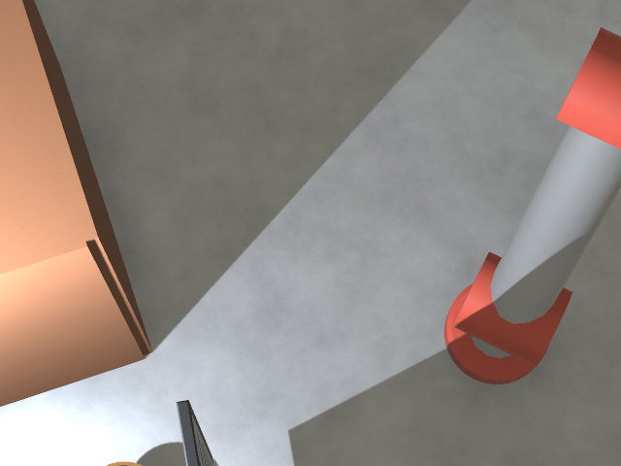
Prompt: Seen from the camera, which is farther off, the point at (x=62, y=204) or the point at (x=447, y=110)?
Response: It's the point at (x=447, y=110).

Prompt: Am I right that the point at (x=24, y=270) is closer to the camera than the point at (x=87, y=152), or not?
Response: Yes

Prompt: please estimate depth for the point at (x=385, y=344)
Use m. Roughly is fine.
Response: Approximately 1.7m.

Prompt: Check: the point at (x=14, y=58) nearer than 0.9m to camera?
Response: No

Prompt: Could you work out the distance between the point at (x=87, y=152) and the point at (x=447, y=110) in m? Roughly is fine.
Response: It's about 0.3m.

Prompt: So how far away from us is the point at (x=46, y=327) in this picture in m? Roughly is fine.
Response: Roughly 1.4m from the viewpoint.

